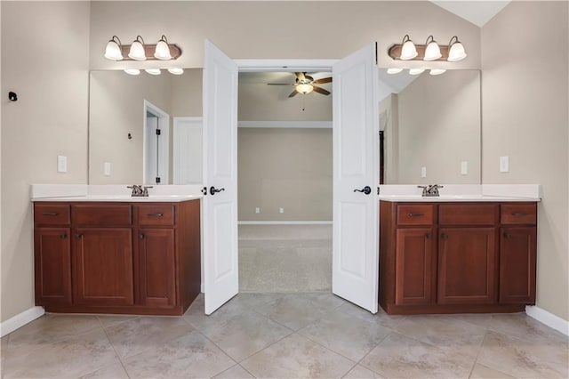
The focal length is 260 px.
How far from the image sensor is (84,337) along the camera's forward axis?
5.46 ft

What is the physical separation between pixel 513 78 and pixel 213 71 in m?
2.43

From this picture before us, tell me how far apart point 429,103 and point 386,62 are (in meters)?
0.59

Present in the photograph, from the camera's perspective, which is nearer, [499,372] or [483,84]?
[499,372]

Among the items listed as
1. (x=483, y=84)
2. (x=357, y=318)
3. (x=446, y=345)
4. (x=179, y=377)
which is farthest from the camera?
(x=483, y=84)

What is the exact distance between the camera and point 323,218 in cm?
650

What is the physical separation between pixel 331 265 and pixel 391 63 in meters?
2.27

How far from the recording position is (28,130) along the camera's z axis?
185 cm

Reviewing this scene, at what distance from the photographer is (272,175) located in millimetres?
6434

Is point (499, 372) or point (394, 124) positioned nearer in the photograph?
point (499, 372)

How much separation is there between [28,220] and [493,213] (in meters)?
3.44

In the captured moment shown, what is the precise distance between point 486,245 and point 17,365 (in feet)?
10.0

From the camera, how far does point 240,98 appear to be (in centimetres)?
596

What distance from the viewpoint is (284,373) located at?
133cm

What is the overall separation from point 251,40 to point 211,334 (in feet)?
8.11

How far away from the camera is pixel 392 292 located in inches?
76.3

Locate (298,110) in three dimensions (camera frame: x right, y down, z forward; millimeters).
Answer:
(322, -1838, 6051)

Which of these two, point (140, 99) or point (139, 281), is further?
point (140, 99)

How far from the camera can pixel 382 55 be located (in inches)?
95.8

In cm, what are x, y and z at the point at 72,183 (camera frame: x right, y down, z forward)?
(-184, -5, 224)

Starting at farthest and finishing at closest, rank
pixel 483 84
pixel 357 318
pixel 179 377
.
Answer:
pixel 483 84 > pixel 357 318 > pixel 179 377

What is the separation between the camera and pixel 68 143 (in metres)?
2.20

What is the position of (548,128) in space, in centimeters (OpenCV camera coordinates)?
(189, -43, 185)
